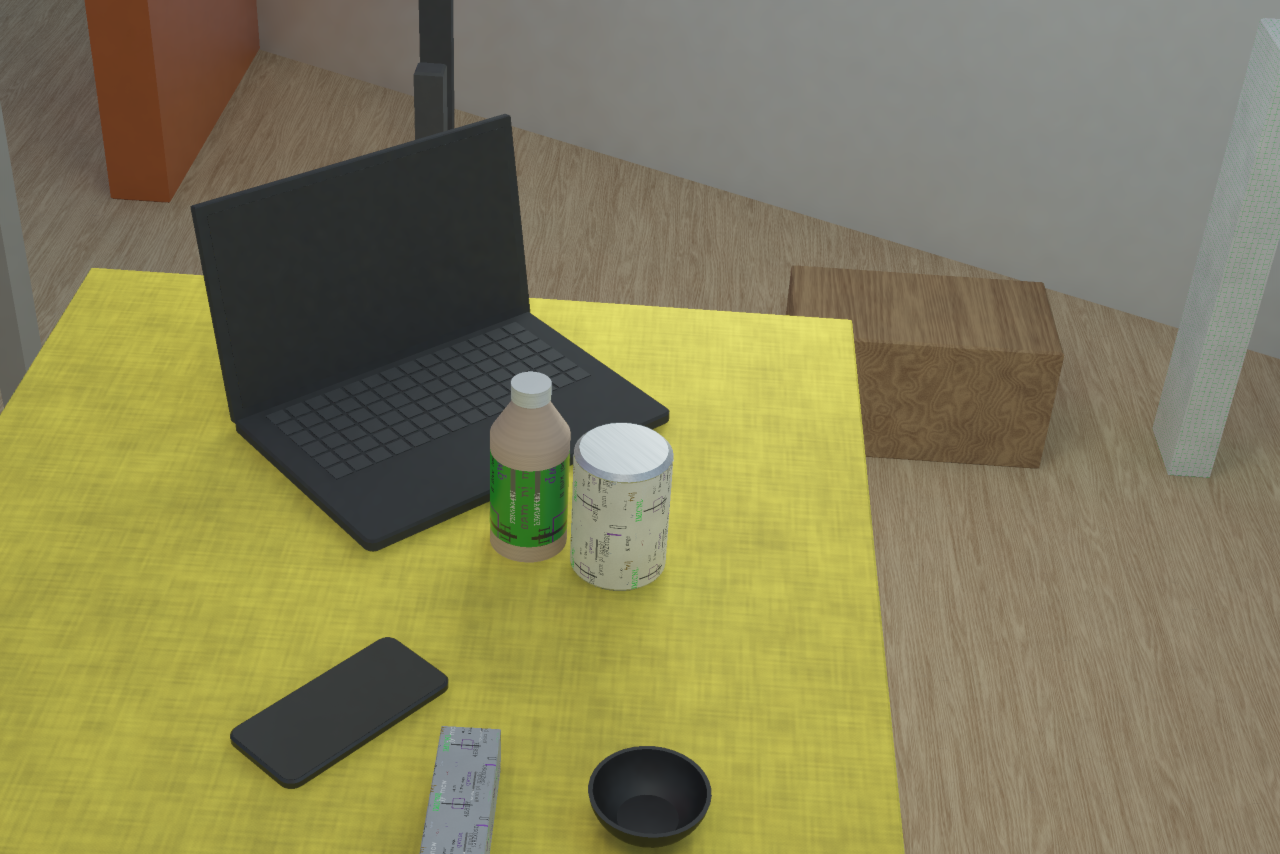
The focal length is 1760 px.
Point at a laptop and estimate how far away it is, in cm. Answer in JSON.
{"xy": [390, 329], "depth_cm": 155.0}
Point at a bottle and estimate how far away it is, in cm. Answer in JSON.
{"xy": [529, 473], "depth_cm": 131.2}
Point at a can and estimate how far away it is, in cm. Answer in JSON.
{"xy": [620, 506], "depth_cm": 128.7}
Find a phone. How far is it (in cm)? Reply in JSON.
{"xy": [338, 712], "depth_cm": 120.4}
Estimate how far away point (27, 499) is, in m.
1.394
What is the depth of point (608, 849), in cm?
112.7
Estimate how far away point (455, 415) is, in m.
1.500
